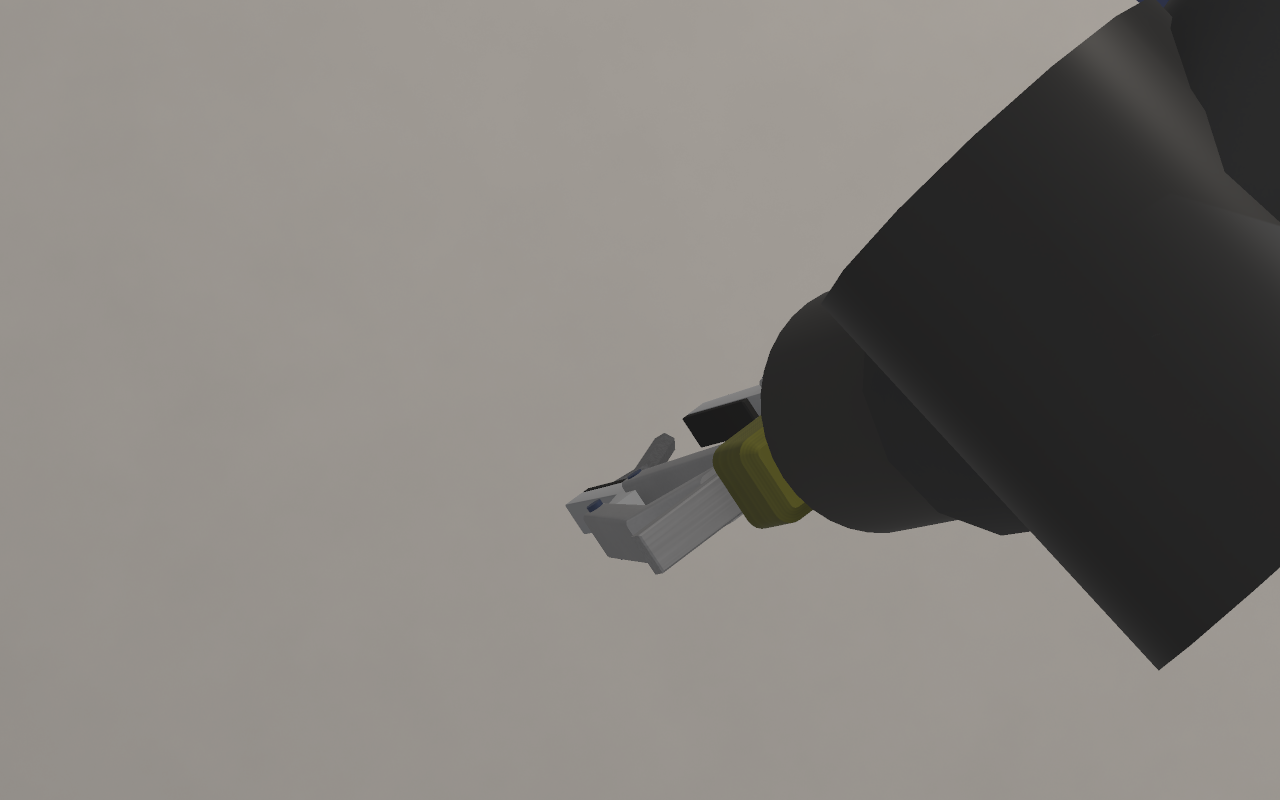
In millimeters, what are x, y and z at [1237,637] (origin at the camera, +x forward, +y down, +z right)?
(2011, 125, 315)

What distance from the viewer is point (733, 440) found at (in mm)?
978

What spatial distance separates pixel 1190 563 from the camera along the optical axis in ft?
2.63

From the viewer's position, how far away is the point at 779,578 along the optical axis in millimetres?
2016

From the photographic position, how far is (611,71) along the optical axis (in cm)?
205.9

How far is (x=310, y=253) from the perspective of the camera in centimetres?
204.3

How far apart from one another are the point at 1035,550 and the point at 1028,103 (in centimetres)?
123.1

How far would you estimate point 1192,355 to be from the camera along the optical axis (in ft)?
2.60

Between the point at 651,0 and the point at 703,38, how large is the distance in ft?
0.12

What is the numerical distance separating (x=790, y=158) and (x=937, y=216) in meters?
1.25

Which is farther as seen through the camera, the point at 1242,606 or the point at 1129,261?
the point at 1242,606

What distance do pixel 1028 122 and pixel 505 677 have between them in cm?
123.3

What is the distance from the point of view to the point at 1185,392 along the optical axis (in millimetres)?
794

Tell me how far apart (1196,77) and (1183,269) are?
0.05 meters

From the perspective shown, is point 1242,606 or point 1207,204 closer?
point 1207,204

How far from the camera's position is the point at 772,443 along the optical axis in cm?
96.0

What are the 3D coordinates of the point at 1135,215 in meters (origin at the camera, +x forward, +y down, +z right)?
(0.799, -0.039, 0.104)

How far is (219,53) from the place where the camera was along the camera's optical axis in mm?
2060

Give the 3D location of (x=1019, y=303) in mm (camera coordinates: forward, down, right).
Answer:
(803, -20, 80)

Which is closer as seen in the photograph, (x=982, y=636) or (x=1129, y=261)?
(x=1129, y=261)

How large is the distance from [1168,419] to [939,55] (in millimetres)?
1279
